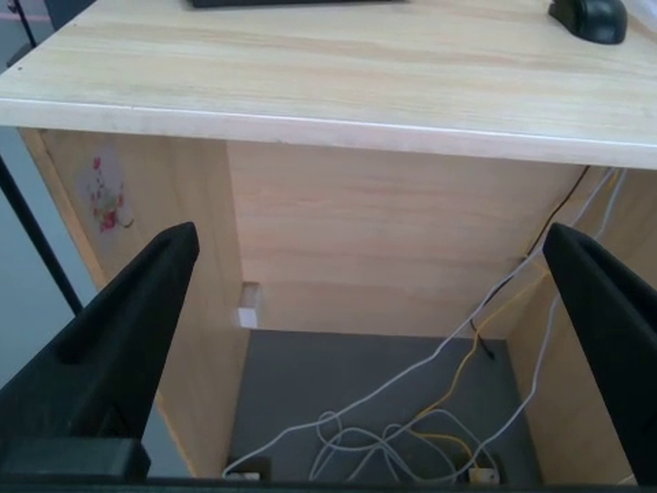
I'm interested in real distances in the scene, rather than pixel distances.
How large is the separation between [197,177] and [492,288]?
0.776 meters

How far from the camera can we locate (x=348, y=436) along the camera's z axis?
1088mm

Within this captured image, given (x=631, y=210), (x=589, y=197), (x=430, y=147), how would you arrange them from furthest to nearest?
1. (x=589, y=197)
2. (x=631, y=210)
3. (x=430, y=147)

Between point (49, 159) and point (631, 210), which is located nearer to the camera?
point (49, 159)

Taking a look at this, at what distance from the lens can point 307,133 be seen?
302mm

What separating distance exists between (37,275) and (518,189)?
1.373 metres

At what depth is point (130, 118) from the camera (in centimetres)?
30.0

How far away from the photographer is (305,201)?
951 millimetres

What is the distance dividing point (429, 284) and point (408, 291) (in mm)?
56

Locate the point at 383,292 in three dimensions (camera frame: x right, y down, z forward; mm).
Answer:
(140, 120, 1152)

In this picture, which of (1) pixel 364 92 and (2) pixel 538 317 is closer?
(1) pixel 364 92

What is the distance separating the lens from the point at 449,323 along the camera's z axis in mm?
1236

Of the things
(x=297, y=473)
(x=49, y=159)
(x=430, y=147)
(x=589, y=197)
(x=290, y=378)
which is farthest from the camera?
(x=290, y=378)

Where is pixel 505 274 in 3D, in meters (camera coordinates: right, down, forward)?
(0.432, 0.070, 1.090)

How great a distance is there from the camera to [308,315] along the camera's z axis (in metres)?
1.226

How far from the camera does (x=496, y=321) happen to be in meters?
1.211

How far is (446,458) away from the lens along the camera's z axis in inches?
42.00

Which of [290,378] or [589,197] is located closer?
[589,197]

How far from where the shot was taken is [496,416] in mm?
1134

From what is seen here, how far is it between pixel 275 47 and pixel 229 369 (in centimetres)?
78.6

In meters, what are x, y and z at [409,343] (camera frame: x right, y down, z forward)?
(0.226, 0.272, 1.250)

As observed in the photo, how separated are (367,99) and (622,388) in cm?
26.3

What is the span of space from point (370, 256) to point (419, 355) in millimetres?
356
